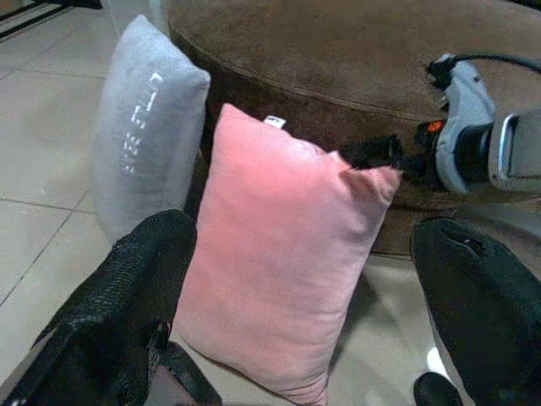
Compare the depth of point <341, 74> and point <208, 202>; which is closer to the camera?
point <341, 74>
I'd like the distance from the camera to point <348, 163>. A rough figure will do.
approximately 402 mm
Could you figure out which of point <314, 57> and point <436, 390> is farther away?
point <436, 390>
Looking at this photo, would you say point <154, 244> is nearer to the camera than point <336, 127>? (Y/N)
Y
